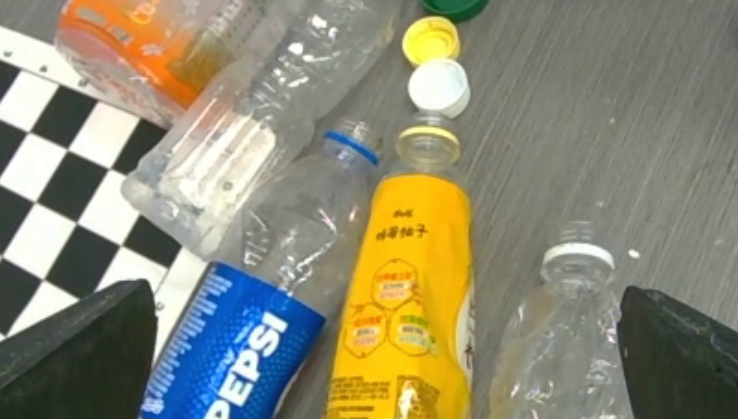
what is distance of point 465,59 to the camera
43.1 cm.
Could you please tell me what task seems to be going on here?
Sorting or picking up plastic bottles
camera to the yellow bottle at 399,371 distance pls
30.8 cm.
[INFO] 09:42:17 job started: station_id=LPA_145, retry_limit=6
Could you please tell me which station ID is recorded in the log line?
The station ID recorded in the log line is LPA_145.
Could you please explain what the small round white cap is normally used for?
It is normally used to close a bottle so that its contents don't spill.
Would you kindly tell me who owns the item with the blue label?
I'm sorry, but I can't tell who owns it from the photo.
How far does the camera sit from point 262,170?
39.3 cm.
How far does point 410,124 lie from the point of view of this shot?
39.8 cm.
